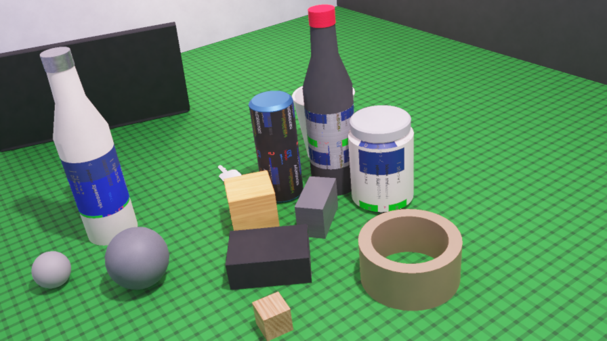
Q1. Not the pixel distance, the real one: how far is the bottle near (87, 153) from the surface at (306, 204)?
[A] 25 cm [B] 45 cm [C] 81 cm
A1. A

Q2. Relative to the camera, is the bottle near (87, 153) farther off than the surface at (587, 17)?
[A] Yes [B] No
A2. B

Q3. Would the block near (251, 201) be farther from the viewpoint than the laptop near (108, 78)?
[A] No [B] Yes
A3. A

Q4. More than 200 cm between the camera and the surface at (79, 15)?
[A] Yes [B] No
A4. B

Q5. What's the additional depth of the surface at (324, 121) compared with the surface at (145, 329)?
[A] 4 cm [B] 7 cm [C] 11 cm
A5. C

